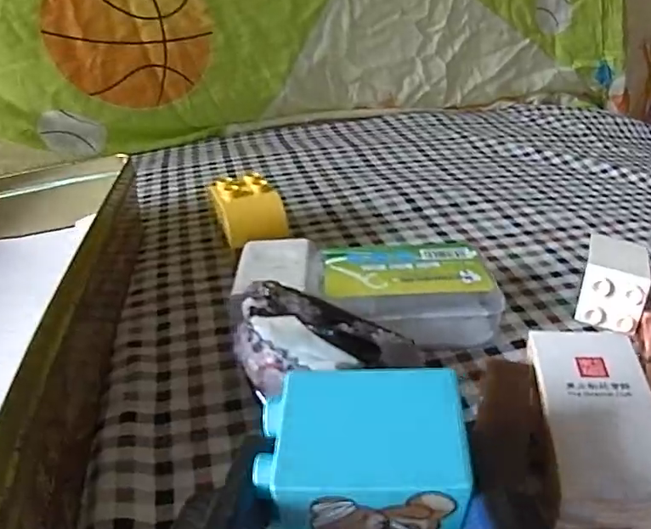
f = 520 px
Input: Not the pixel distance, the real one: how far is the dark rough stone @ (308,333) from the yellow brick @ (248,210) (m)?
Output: That's roughly 0.125 meters.
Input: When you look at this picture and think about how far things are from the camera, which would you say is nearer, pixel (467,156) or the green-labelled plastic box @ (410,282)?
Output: Going with the green-labelled plastic box @ (410,282).
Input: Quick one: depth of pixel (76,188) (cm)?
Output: About 31.7 centimeters from the camera.
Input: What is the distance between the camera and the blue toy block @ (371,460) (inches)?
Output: The camera is 3.6 inches from the blue toy block @ (371,460).
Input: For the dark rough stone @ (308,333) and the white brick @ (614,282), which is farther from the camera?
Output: My answer is the white brick.
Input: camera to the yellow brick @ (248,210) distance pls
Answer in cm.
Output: 26.6 centimeters or so.
